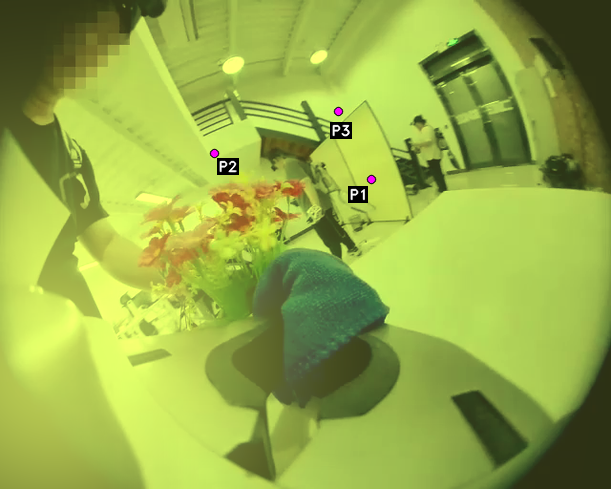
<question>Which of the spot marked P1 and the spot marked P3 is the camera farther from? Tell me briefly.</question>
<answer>That's the spot marked P3.</answer>
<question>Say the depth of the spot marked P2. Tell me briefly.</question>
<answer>It's 2.36 m away.</answer>
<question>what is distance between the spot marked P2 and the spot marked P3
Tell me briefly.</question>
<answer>It comes to 4.45 m.</answer>
